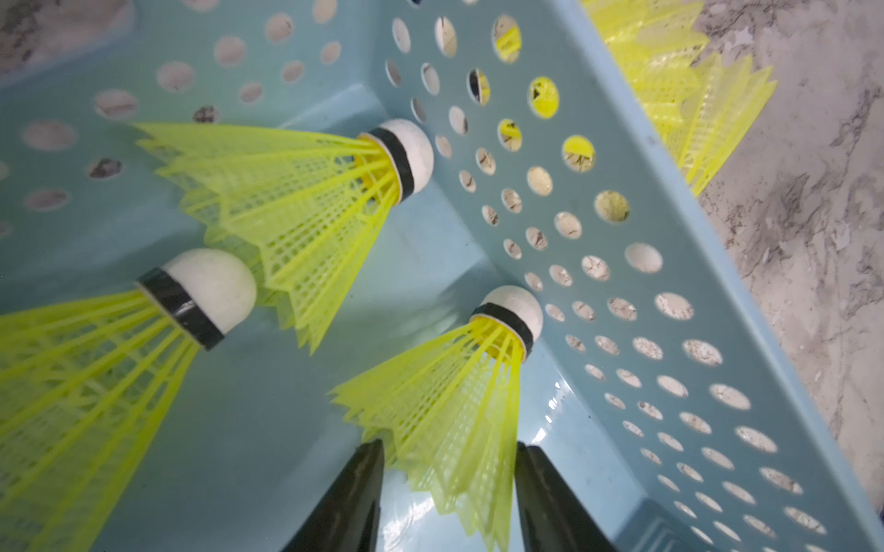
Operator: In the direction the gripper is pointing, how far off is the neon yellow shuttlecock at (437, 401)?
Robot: 1.1 cm.
